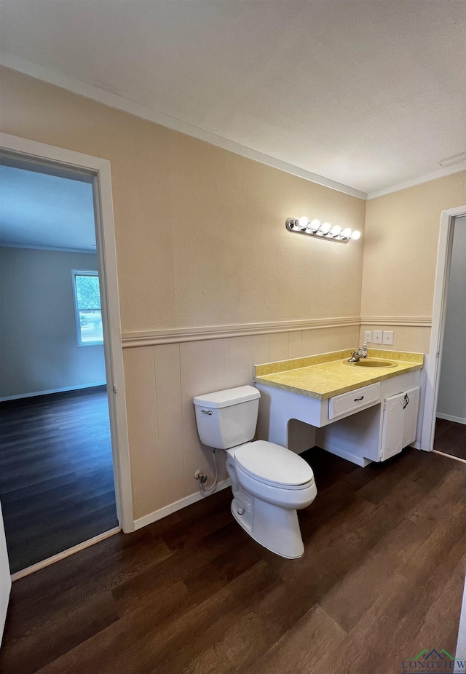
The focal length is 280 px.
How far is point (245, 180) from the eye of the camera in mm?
1901

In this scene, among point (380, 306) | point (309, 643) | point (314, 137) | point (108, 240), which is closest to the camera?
point (309, 643)

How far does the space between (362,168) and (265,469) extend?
7.41ft

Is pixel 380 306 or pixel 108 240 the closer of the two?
pixel 108 240

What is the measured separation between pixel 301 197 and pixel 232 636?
2564 mm

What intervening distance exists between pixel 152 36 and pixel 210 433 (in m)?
1.89

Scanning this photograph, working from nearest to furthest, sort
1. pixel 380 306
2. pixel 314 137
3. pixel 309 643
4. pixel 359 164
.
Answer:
pixel 309 643
pixel 314 137
pixel 359 164
pixel 380 306

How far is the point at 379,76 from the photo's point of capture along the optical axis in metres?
1.30

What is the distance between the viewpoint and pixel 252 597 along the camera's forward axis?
126cm

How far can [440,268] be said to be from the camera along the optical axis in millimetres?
2279

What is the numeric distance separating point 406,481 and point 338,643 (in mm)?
1337

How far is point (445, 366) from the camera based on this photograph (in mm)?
3148

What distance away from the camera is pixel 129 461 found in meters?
1.60

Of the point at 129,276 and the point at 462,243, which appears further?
the point at 462,243

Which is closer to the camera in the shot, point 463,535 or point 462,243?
point 463,535

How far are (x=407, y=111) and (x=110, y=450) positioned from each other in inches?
130

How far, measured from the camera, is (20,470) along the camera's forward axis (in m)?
2.29

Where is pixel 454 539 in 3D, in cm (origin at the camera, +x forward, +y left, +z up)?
(157, -122, -112)

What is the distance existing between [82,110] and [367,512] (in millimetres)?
2723

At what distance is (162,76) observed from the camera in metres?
1.30

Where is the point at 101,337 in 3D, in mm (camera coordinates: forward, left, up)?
(5078, 2347, -7)

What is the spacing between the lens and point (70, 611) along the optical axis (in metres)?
1.22

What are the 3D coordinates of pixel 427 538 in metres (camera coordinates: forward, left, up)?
(1.58, -1.08, -1.12)
